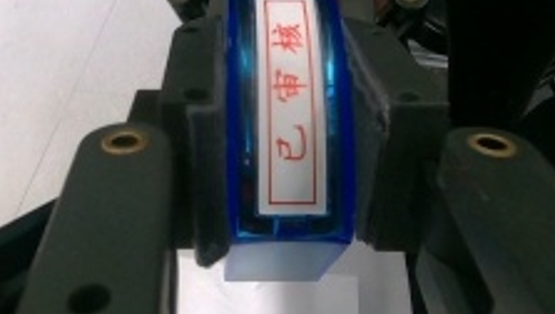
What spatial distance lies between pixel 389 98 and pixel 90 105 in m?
0.273

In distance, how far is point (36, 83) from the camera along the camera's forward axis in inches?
13.06

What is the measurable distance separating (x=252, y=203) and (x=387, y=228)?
0.078 ft

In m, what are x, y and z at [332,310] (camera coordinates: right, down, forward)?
(0.025, 0.071, 0.260)

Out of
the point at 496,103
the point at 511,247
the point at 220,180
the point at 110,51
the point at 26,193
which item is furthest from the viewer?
the point at 496,103

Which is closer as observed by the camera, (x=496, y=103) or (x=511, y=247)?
(x=511, y=247)

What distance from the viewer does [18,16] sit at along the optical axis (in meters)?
0.374

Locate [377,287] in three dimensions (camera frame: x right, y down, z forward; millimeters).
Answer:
(47, 63, 270)

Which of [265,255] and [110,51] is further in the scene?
[110,51]

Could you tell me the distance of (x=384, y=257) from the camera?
11.09 inches

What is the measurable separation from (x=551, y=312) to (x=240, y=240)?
0.181 feet

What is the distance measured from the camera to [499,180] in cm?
7.4

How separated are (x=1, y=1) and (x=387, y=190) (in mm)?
387

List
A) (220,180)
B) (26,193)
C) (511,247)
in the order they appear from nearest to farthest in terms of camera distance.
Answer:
(511,247)
(220,180)
(26,193)

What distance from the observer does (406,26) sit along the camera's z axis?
16.0 cm

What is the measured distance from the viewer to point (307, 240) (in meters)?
0.100

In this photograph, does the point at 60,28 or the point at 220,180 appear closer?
the point at 220,180

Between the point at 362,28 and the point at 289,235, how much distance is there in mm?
44

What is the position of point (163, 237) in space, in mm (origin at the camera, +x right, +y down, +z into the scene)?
(-13, 9, 62)

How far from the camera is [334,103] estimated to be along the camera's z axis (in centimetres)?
10.2

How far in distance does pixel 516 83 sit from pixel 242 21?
0.372m

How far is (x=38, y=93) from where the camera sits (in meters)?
0.327

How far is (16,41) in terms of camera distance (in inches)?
14.02
